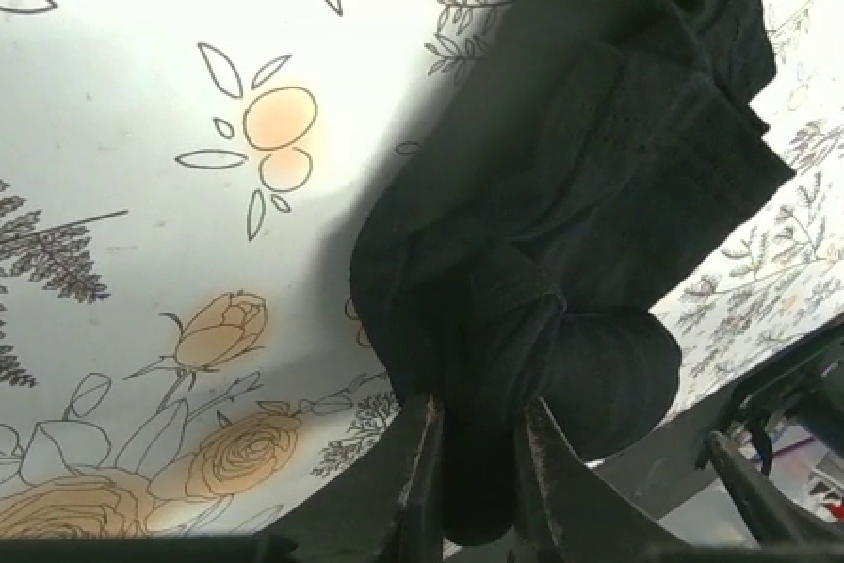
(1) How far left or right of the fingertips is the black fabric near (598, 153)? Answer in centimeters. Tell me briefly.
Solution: 2.2 cm to the right, roughly.
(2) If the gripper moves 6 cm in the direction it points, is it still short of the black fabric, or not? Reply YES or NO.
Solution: NO
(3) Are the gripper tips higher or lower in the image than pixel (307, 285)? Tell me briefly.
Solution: The gripper tips are lower in the image.
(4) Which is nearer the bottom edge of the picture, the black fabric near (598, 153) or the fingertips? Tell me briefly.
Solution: The fingertips are closer to the bottom edge than the black fabric near (598, 153).
